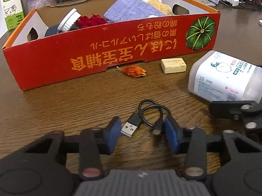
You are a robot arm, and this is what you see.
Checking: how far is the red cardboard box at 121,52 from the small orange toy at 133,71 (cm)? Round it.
3
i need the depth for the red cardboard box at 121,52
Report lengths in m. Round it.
0.23
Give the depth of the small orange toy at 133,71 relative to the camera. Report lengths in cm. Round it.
23
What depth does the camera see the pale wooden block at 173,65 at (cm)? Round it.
24
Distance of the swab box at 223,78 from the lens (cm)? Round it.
16
